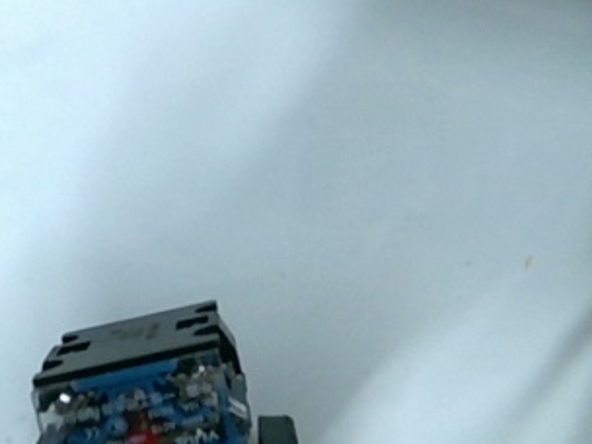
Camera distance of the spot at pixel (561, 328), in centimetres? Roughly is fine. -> Approx. 20 centimetres.
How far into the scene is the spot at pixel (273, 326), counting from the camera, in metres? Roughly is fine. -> Approx. 0.19 metres.
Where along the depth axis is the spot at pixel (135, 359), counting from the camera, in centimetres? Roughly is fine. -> Approx. 14 centimetres.
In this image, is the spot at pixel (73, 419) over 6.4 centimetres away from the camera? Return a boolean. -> True
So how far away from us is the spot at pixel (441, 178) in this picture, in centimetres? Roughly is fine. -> Approx. 19 centimetres.
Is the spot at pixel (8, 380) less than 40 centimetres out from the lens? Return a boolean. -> True
